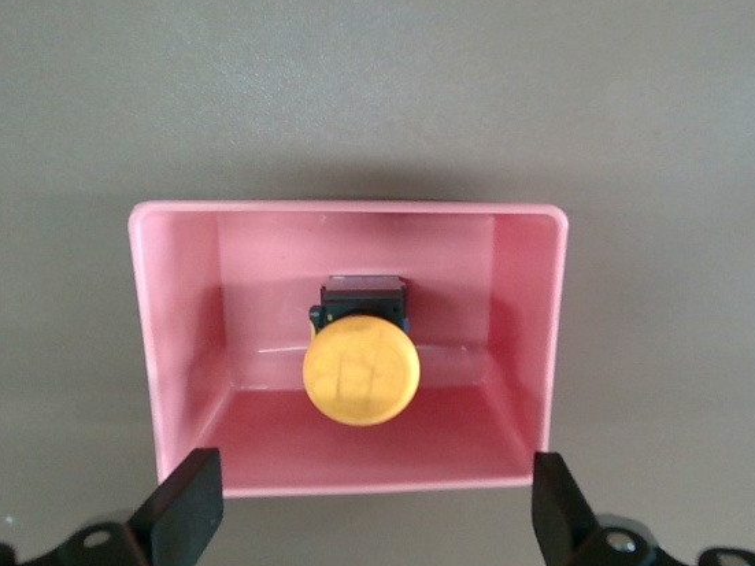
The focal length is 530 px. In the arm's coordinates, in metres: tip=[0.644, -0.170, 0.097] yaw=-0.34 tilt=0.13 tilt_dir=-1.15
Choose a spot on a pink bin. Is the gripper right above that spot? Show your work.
Pink bin: at (232, 273)
Going straight down, the gripper lands at: (374, 351)
Error right in the picture ~ -0.065 m
Error up in the picture ~ 0.042 m
Picture right, in the arm's axes = (cos(yaw), sin(yaw)) = (cos(-0.34), sin(-0.34)) = (0.943, -0.333)
Picture up, in the arm's axes = (-sin(yaw), cos(yaw)) = (0.333, 0.943)
Move = error right * picture right + error up * picture up = -0.065 * (0.943, -0.333) + 0.042 * (0.333, 0.943) = (-0.047, 0.061) m
Target = tip + move = (0.644, -0.170) + (-0.047, 0.061) = (0.597, -0.109) m
Distance to move = sqrt((-0.047)**2 + 0.061**2) = 0.077 m
Lined up (within 0.02 m)? 0.077 >= 0.02, so no
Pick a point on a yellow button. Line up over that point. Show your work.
Yellow button: at (361, 359)
Going straight down, the gripper lands at: (374, 351)
Error right in the picture ~ -0.006 m
Error up in the picture ~ 0.028 m
Picture right, in the arm's axes = (cos(yaw), sin(yaw)) = (cos(-0.34), sin(-0.34)) = (0.943, -0.333)
Picture up, in the arm's axes = (-sin(yaw), cos(yaw)) = (0.333, 0.943)
Move = error right * picture right + error up * picture up = -0.006 * (0.943, -0.333) + 0.028 * (0.333, 0.943) = (0.004, 0.028) m
Target = tip + move = (0.644, -0.170) + (0.004, 0.028) = (0.648, -0.142) m
Distance to move = sqrt(0.004**2 + 0.028**2) = 0.028 m
Already lined up (within 0.02 m)? 0.028 >= 0.02, so no
